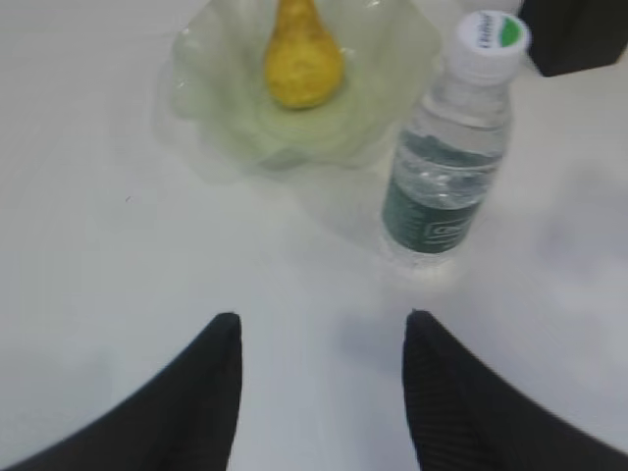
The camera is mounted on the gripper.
> What planar nudge makes the fingers point straight at the pen holder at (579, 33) (inches)?
8.4 to the right and 2.8 up
> How far the fingers are from the bottle (inches)? Digits only.
6.1
> How far does the arm still need to advance before the fingertips are even with the pen holder (inches)? Digits only.
12.9
